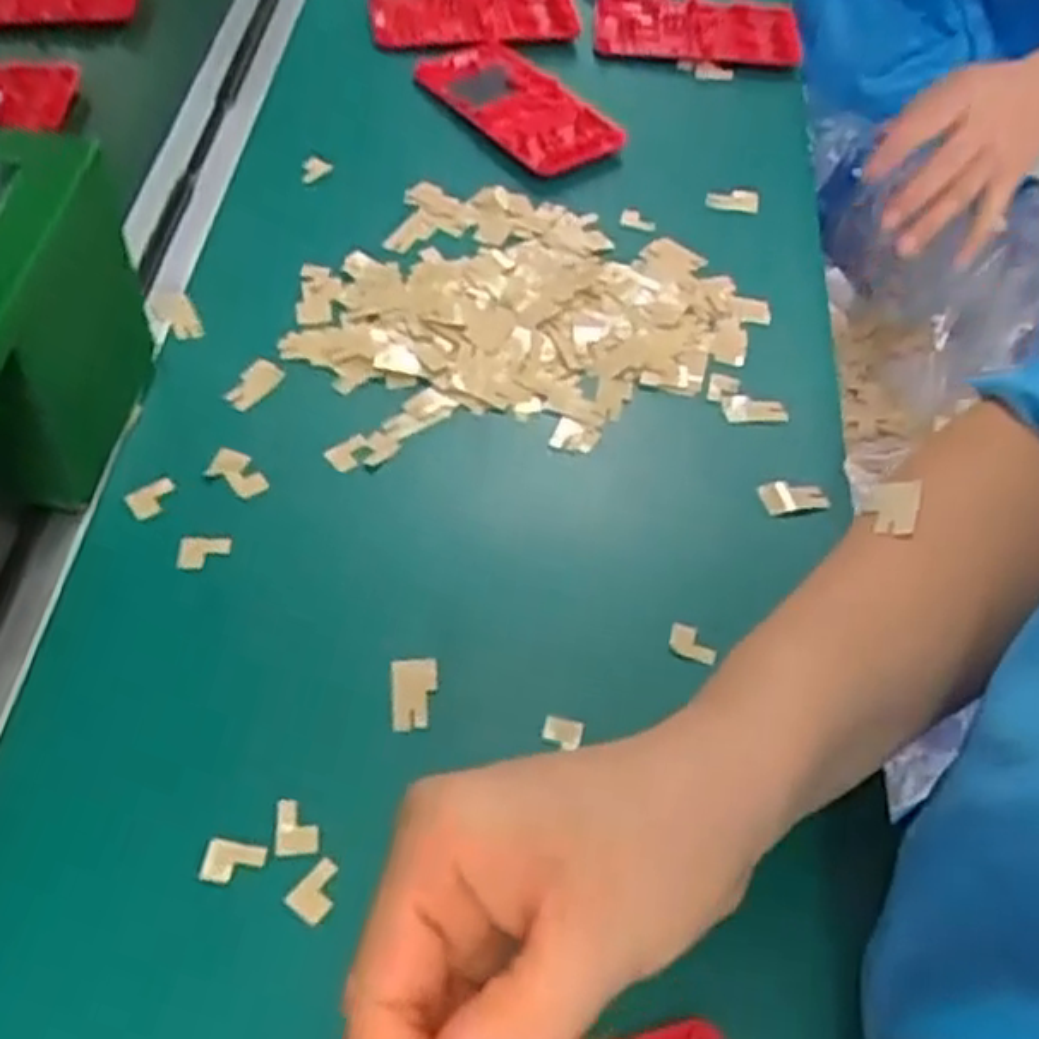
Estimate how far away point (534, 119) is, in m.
0.602
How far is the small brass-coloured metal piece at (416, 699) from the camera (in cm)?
39.0
